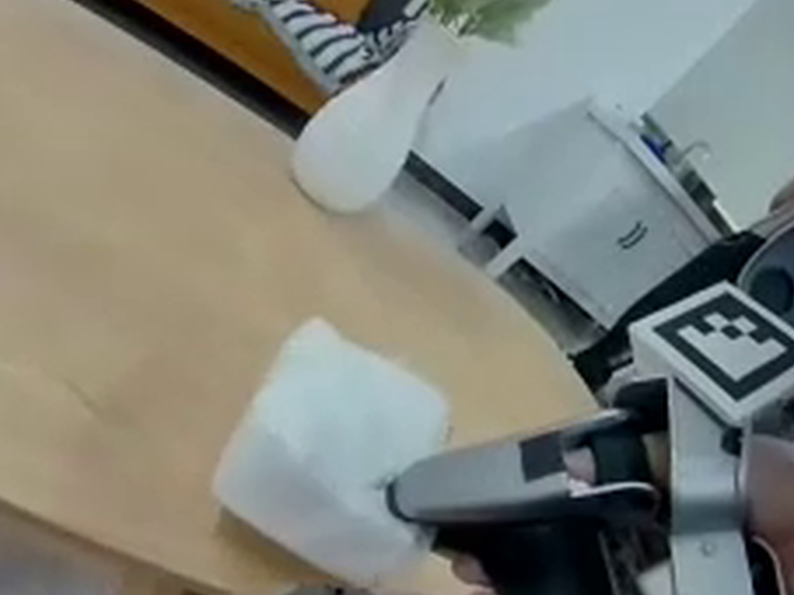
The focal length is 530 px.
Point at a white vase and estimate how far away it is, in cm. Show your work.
Pixel: (351, 155)
Endpoints: (310, 195), (461, 44)
Size in the image = sqrt((461 - 310)^2 + (195 - 44)^2) = 214 px
Actual size: about 19.4 cm
Distance = focal length * actual size / size in the image = 530 * 19.4 / 214 = 48.0 cm
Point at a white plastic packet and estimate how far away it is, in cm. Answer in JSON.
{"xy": [337, 421], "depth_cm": 23.5}
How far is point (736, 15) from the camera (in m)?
1.765
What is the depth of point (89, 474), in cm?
21.6
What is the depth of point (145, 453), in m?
0.240
